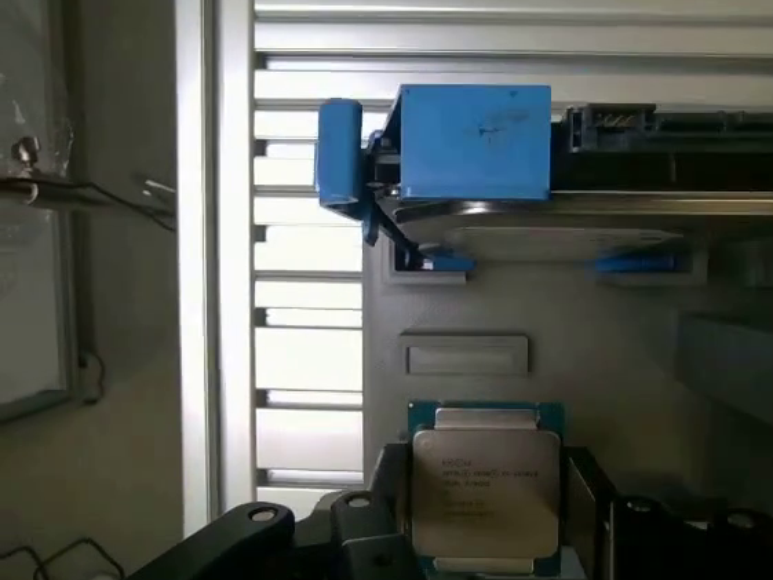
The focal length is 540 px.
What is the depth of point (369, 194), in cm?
10.4
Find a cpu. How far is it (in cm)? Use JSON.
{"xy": [485, 493], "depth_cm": 13.8}
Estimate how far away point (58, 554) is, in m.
1.148
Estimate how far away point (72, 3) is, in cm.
102.7
